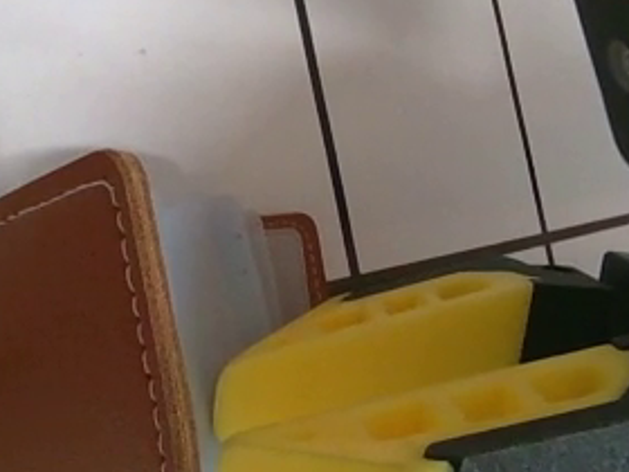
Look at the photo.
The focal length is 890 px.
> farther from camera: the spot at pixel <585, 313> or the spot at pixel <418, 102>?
the spot at pixel <418, 102>
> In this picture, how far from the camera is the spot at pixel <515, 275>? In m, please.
0.180 metres
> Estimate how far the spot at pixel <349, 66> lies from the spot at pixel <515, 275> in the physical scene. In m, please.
0.083 metres
